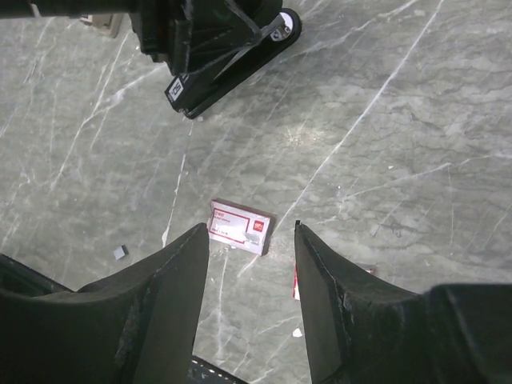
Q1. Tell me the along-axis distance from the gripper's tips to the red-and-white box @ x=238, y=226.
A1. around 0.094 metres

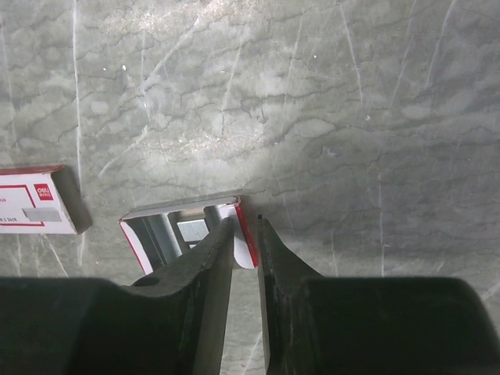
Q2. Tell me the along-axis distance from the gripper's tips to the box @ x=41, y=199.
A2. around 0.021 metres

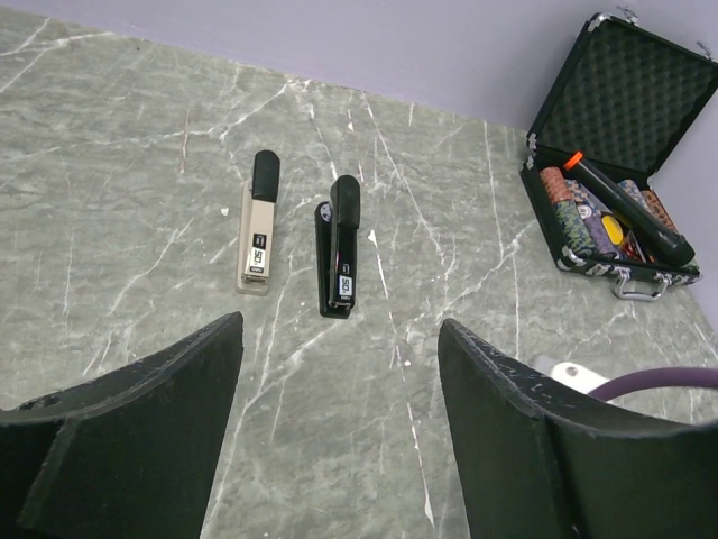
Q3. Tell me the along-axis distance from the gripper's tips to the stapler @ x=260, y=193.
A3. around 0.262 metres

